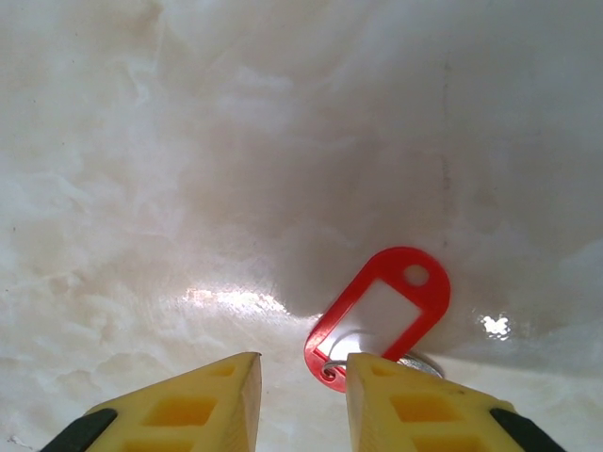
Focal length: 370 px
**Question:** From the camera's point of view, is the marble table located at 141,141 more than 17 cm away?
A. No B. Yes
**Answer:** A

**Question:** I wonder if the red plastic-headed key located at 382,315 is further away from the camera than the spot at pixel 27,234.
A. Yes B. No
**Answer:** B

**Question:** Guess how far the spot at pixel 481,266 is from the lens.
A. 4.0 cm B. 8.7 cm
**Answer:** B

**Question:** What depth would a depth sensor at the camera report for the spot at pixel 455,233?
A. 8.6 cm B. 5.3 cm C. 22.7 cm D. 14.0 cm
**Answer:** A

